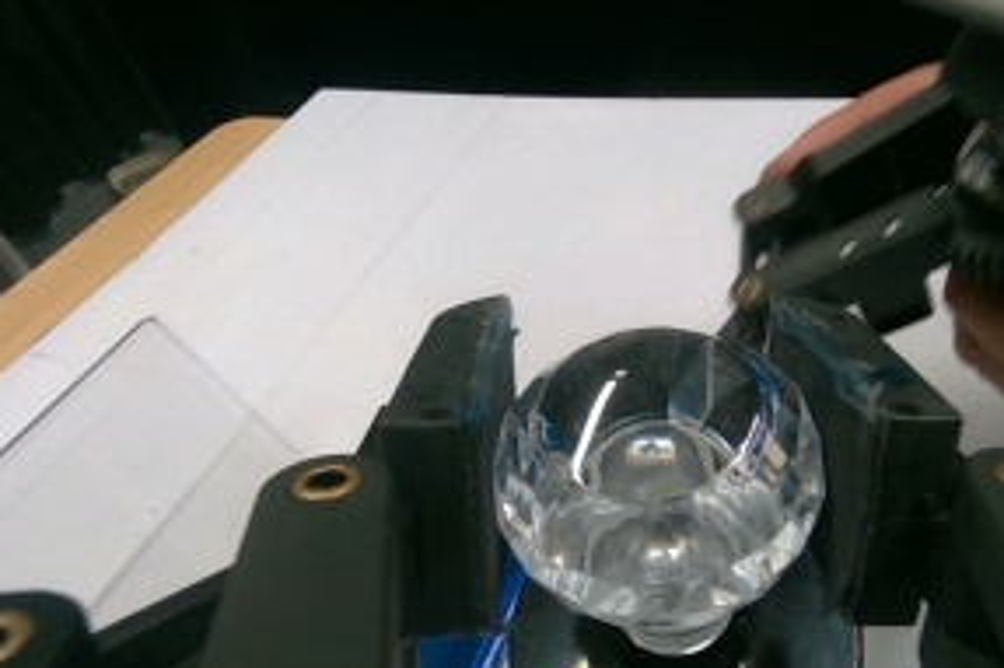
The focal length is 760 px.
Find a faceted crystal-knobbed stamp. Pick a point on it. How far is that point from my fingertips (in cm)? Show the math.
Where the fingertips would meet: at (635, 377), depth ~ 10.8 cm
Faceted crystal-knobbed stamp: at (659, 459), depth ~ 8.5 cm
Forward = object depth - fingertip depth = 8.5 - 10.8 = -2.3 cm
Right of the fingertips ~ 0.2 cm
Down from the fingertips ~ 1.0 cm
Total distance = sqrt(forward**2 + right**2 + down**2) = sqrt((-2.3)**2 + 0.2**2 + 1.0**2) = 2.5 cm
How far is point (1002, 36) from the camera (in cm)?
13.4
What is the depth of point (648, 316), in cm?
33.7
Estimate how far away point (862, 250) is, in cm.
16.8
